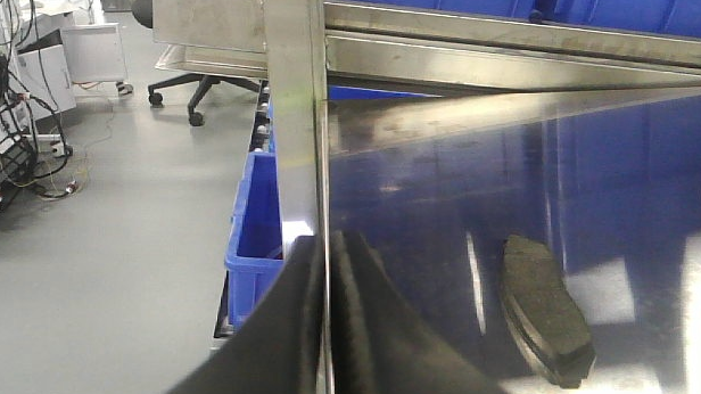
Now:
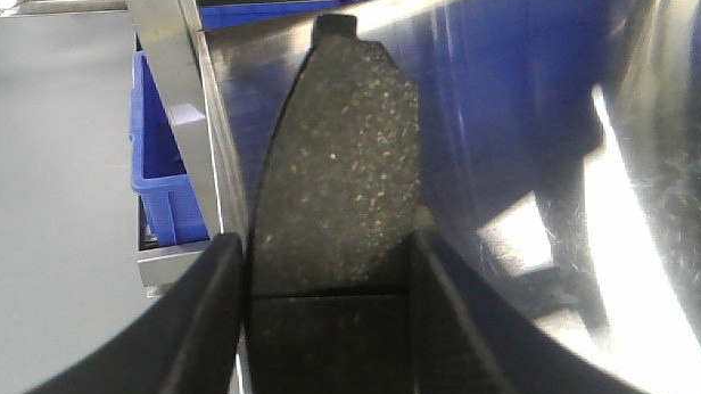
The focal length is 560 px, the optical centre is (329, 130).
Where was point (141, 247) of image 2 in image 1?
[216, 335]
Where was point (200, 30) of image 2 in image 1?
[325, 99]
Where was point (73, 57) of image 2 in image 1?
[186, 172]
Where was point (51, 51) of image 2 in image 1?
[169, 165]
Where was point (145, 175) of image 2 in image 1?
[238, 253]
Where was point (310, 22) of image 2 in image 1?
[426, 103]
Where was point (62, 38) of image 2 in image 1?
[180, 155]
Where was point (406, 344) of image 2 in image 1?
moved
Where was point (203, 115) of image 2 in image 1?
[310, 183]
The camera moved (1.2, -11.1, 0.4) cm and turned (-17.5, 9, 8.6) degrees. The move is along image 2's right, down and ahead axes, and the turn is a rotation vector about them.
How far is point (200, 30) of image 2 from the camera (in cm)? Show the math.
In image 1: (325, 99)
Lens distortion: small
With the camera's turn undone = (325, 99) rotated by (17.5, -9, -8.6) degrees = (214, -75)
Shift in y = -75 - 30 = -105 px
Pixels from centre = -75 - 130 = -205 px
Depth = (focal length * move down - pixels from centre * move ahead) / shift = (560 * (-11.1) - (-205) * 0.4) / (-105) = (-6216 - (-82)) / (-105) = -6134 / (-105) = 58.4 cm
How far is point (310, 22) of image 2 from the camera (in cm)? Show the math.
In image 1: (426, 103)
Lens distortion: small
With the camera's turn undone = (426, 103) rotated by (17.5, -9, -8.6) degrees = (321, -83)
Shift in y = -83 - 22 = -105 px
Pixels from centre = -83 - 130 = -213 px
Depth = (focal length * move down - pixels from centre * move ahead) / shift = (560 * (-11.1) - (-213) * 0.4) / (-105) = (-6216 - (-85.2)) / (-105) = -6130.8 / (-105) = 58.4 cm
